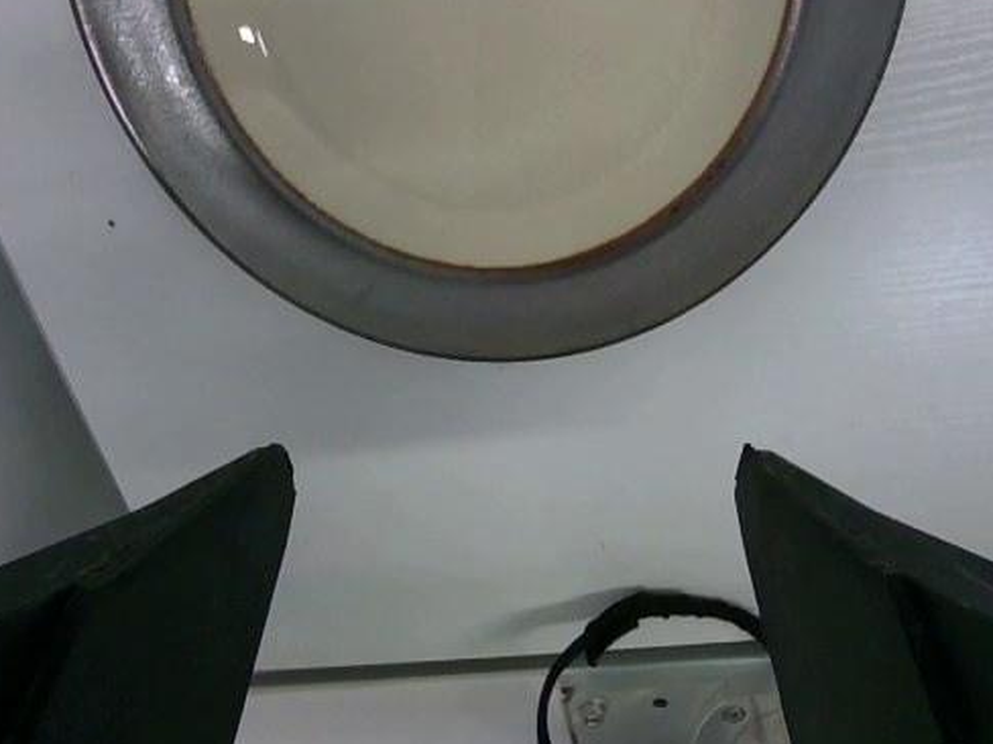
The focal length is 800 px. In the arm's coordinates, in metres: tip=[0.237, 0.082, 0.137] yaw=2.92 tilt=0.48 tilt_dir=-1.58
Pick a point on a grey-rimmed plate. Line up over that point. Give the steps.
Grey-rimmed plate: at (499, 62)
Going straight down, the gripper lands at: (561, 287)
Offset right in the image ≈ -0.020 m
Offset up in the image ≈ 0.066 m
Image right, in the arm's axes = (cos(yaw), sin(yaw)) = (cos(2.92), sin(2.92)) = (-0.976, 0.220)
Image up, in the arm's axes = (-sin(yaw), cos(yaw)) = (-0.220, -0.976)
Move = offset right × image right + offset up × image up = -0.020 × (-0.976, 0.220) + 0.066 × (-0.220, -0.976) = (0.005, -0.069) m
New position = tip + move = (0.237, 0.082) + (0.005, -0.069) = (0.242, 0.013) m
Distance to move = √(0.005² + (-0.069)²) = 0.069 m
Lined up before the move (within 0.02 m)? 0.069 ≥ 0.02, so no
